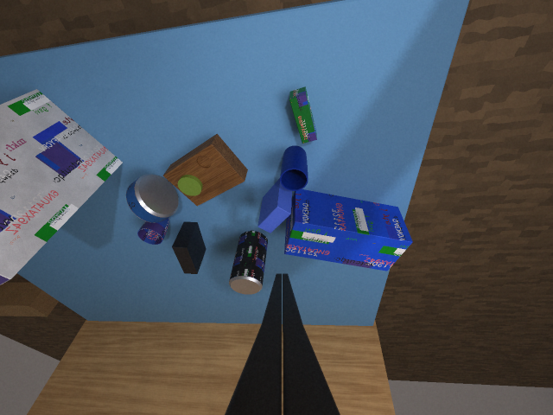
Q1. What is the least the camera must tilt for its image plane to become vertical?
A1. 47 deg

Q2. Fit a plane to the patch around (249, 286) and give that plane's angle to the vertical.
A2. 90 deg

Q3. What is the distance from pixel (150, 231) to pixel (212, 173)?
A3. 237 millimetres

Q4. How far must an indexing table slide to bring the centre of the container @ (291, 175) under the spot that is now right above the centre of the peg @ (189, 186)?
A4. 182 millimetres

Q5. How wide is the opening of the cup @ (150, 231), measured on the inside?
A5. 48 millimetres

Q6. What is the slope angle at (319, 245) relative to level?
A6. 0 deg

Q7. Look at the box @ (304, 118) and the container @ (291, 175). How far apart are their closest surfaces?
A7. 21 millimetres

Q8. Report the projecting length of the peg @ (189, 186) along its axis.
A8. 8 millimetres

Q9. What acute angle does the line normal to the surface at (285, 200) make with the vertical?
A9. 90 deg

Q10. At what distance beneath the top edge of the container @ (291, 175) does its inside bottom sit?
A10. 65 millimetres

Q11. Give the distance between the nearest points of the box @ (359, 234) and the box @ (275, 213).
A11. 10 millimetres

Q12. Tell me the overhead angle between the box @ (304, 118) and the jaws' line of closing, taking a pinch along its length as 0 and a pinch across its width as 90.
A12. 72 deg

